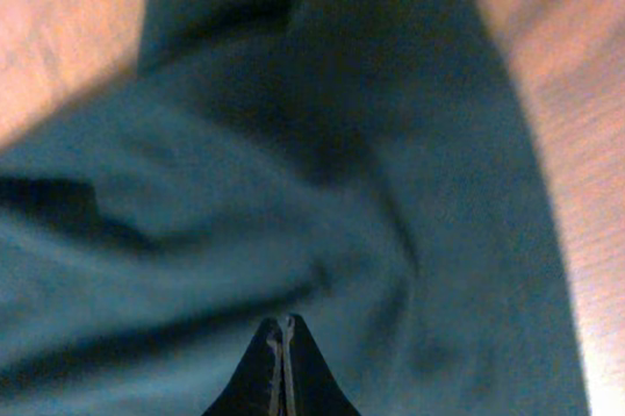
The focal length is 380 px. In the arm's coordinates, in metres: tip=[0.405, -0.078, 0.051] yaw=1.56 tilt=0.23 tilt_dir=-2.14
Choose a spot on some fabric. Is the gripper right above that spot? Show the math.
Fabric: at (300, 178)
Where the gripper would land: (312, 247)
Gap right in the picture ≈ -0.005 m
Gap up in the picture ≈ 0.029 m
Picture right, in the arm's axes = (cos(yaw), sin(yaw)) = (cos(1.56), sin(1.56)) = (0.011, 1.000)
Picture up, in the arm's axes = (-sin(yaw), cos(yaw)) = (-1.000, 0.011)
Move = gap right × picture right + gap up × picture up = -0.005 × (0.011, 1.000) + 0.029 × (-1.000, 0.011) = (-0.029, -0.005) m
Goal = tip + move = (0.405, -0.078) + (-0.029, -0.005) = (0.376, -0.083) m
Length of the move = √((-0.029)² + (-0.005)²) = 0.029 m
Lined up (within 0.02 m)? 0.029 ≥ 0.02, so no
